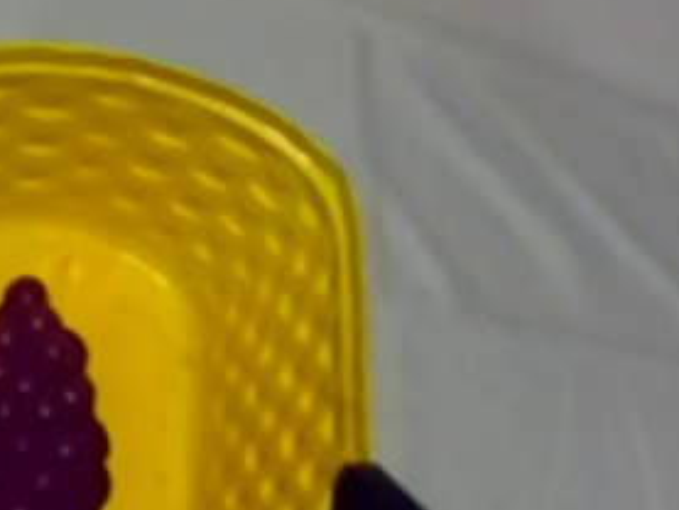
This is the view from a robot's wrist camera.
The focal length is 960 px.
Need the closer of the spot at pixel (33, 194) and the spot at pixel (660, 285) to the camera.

the spot at pixel (33, 194)

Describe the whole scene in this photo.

A yellow basket with a textured, woven-look inner wall sits on a wrinkled, pale grey or white surface, and a bumpy dark purple object resembling a bunch of grapes lies in it. A dark tip, likely part of the gripper, pokes in at the bottom edge by the basket's rim.

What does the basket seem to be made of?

It seems to be made of shiny molded plastic.

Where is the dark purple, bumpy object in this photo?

It is inside the yellow basket.

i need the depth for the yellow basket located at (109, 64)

0.343 m

